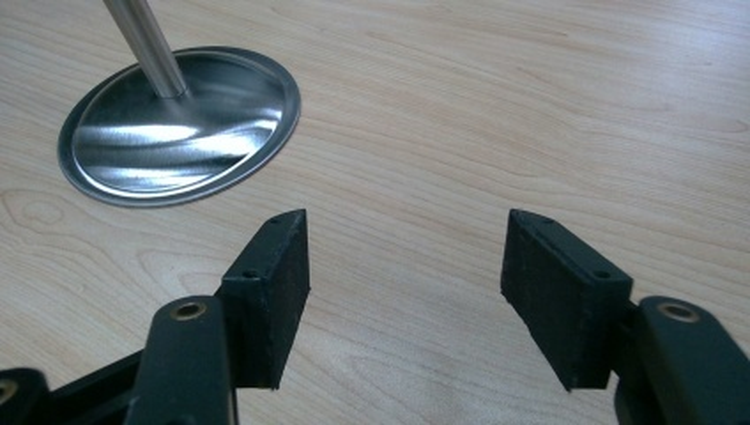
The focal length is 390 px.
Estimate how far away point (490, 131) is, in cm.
23.1
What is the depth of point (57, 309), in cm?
17.1
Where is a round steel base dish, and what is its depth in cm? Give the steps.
Location: (154, 151)
Endpoints: (61, 166), (298, 89)
Size in pixels = √((298 − 61)² + (166 − 89)²) = 249 px
Actual size ≈ 14.4 cm
Depth = focal length × actual size ÷ size in pixels = 390 × 14.4 ÷ 249 = 22.6 cm
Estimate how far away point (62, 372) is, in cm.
15.5
